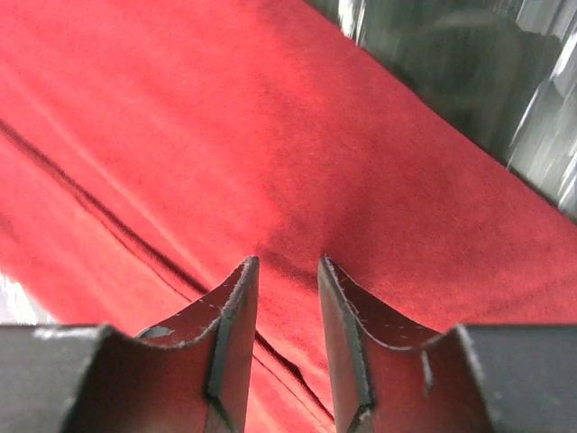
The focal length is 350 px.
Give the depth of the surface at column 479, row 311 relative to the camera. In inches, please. Depth: 5.3 in.
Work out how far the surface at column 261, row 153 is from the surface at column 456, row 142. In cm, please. Looks like 7.3 cm.
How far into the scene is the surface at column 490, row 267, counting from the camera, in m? 0.128 m from the camera.
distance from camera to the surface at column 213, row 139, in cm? Roughly 15.0 cm.
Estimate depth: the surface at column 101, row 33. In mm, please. Maybe 153 mm.
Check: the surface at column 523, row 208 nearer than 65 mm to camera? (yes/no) No
